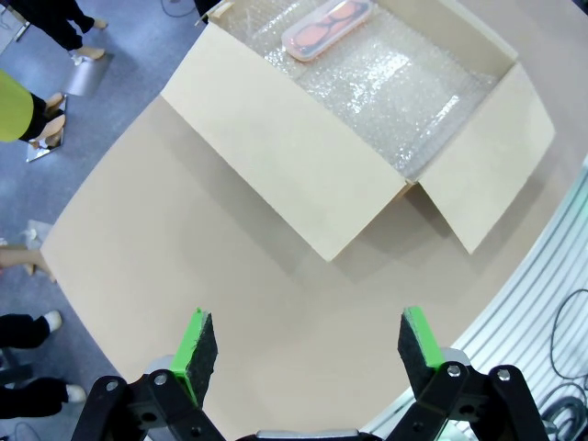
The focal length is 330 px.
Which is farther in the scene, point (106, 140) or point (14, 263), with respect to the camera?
point (106, 140)

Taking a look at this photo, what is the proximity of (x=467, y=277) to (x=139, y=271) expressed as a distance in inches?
18.97

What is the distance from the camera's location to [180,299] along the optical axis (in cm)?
45.9

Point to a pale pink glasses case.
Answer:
(328, 28)

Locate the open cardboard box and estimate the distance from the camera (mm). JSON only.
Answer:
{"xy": [277, 139], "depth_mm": 382}

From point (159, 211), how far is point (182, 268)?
94 mm

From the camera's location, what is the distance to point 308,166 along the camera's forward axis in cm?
37.4

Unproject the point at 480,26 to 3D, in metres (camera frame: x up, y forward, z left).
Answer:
(0.279, 0.354, -0.262)

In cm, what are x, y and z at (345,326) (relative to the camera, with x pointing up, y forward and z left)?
(-13.6, 43.2, -7.0)

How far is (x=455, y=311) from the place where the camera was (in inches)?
16.42

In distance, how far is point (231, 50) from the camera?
0.391 m

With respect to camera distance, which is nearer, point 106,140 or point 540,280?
point 540,280

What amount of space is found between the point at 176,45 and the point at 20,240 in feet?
4.733

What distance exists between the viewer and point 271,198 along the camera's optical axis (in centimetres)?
39.3

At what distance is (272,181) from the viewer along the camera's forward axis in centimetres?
39.0

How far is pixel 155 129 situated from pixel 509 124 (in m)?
0.517

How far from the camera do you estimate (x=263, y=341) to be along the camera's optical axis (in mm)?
442

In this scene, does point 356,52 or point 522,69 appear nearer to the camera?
point 522,69

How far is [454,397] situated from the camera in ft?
0.254
